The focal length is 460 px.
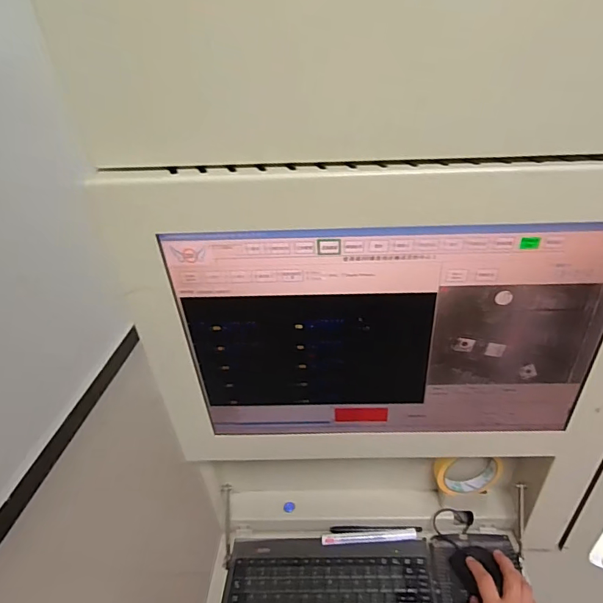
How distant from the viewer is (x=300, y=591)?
0.58m

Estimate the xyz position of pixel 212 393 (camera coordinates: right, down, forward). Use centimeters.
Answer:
(-9.5, 10.2, 49.7)

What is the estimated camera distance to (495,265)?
0.39m

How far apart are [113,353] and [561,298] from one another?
6.255 ft

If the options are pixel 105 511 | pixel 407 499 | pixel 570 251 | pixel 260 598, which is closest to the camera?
pixel 570 251

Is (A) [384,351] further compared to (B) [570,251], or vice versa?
(A) [384,351]

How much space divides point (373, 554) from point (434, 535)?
9.8 centimetres

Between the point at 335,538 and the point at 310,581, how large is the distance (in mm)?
72

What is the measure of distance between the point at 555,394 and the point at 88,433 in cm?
181.2

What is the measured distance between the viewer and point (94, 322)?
186.0cm

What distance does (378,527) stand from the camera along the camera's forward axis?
25.59 inches

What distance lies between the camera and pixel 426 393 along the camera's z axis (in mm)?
477

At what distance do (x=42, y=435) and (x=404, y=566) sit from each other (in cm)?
151.8

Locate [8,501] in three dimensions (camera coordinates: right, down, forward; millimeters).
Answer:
(-962, 668, 1518)

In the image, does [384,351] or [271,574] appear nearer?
[384,351]

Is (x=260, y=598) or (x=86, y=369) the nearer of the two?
(x=260, y=598)

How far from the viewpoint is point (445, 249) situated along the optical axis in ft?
1.28

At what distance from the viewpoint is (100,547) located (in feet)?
5.40

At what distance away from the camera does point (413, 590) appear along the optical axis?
57.0 centimetres

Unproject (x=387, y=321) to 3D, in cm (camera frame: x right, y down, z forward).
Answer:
(8.4, 2.1, 43.0)

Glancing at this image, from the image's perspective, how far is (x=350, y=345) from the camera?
0.45m

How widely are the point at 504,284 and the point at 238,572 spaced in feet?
1.73

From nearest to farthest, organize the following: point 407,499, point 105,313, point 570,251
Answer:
point 570,251, point 407,499, point 105,313
